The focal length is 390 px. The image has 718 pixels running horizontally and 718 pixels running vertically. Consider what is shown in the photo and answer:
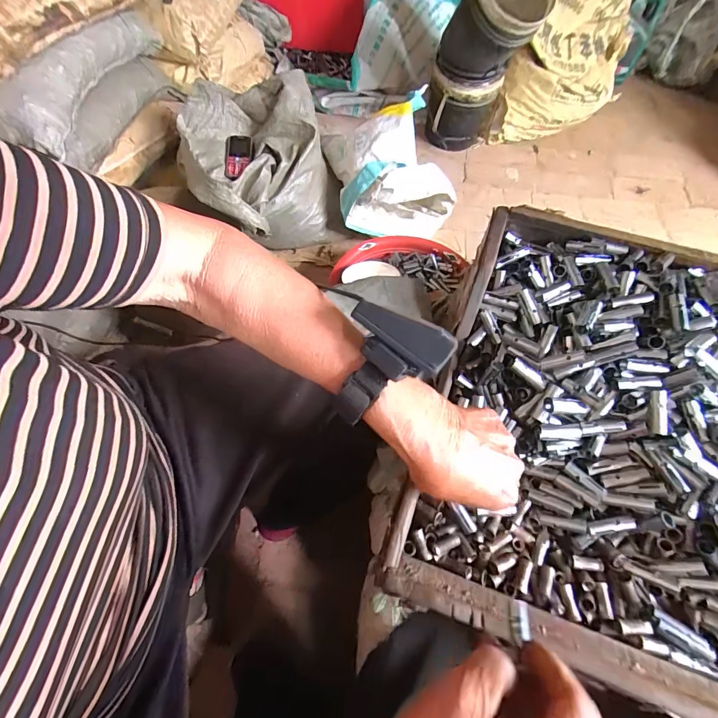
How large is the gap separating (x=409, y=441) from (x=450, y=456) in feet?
0.103

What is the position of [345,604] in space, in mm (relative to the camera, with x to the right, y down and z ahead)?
(-24, 426, 698)

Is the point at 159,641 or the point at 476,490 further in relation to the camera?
the point at 159,641

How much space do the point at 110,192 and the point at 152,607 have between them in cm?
31.3

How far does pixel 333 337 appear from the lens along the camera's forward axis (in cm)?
27.8

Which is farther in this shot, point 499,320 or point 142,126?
point 142,126

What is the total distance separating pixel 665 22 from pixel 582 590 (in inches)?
90.16

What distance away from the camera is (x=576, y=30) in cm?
133.0

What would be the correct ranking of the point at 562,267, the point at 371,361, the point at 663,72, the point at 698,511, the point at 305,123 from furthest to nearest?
the point at 663,72
the point at 305,123
the point at 562,267
the point at 698,511
the point at 371,361

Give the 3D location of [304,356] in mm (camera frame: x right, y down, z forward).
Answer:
(-39, -3, 278)

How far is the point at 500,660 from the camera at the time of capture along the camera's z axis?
230 mm

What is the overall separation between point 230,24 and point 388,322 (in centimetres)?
122.9

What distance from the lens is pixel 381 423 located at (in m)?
0.276

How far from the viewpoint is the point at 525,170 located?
134.4 centimetres

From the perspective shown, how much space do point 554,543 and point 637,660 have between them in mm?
89

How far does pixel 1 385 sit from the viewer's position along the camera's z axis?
19.3 cm

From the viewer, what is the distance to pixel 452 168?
127.3 cm

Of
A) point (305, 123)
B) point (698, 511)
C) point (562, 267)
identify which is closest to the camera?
point (698, 511)

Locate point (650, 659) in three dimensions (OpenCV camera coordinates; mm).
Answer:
(221, 227, 306)

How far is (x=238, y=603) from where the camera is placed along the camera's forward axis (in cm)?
70.3

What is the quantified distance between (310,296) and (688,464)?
0.340 m

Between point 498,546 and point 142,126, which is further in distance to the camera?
point 142,126

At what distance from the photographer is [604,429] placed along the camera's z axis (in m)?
0.352
